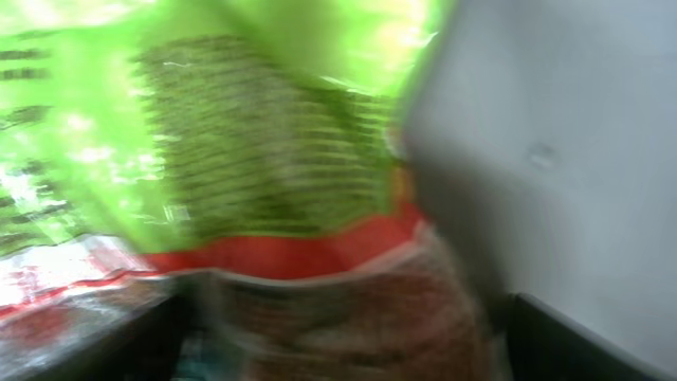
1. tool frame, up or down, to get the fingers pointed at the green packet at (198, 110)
up
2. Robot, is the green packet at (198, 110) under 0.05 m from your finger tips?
no
